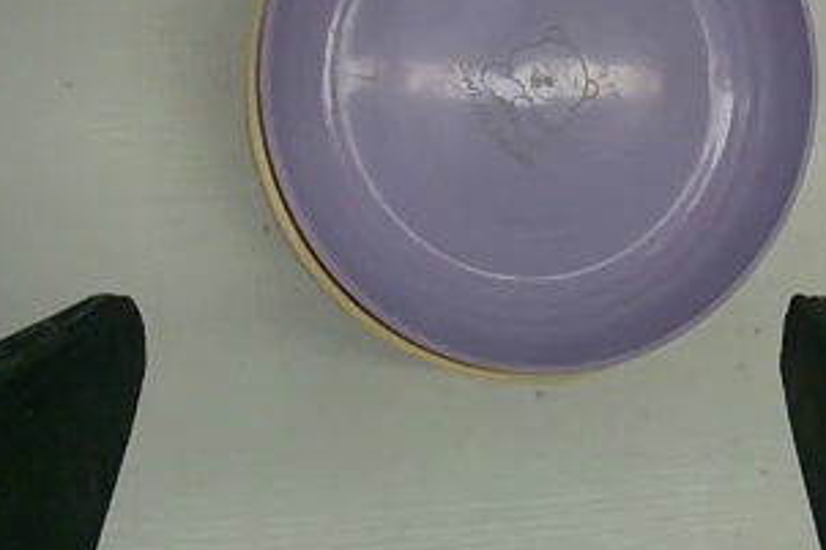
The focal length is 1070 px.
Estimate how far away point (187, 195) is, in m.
0.390
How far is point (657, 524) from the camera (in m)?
0.424
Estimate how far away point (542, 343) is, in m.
0.371
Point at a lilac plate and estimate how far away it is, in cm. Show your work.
Position in the image: (537, 42)
Opposite edges: (261, 77), (813, 77)
Size in pixels = 813 − 261 = 552 px
Actual size ≈ 18.9 cm
Depth = focal length × actual size / size in pixels = 1070 × 18.9 / 552 = 36.6 cm
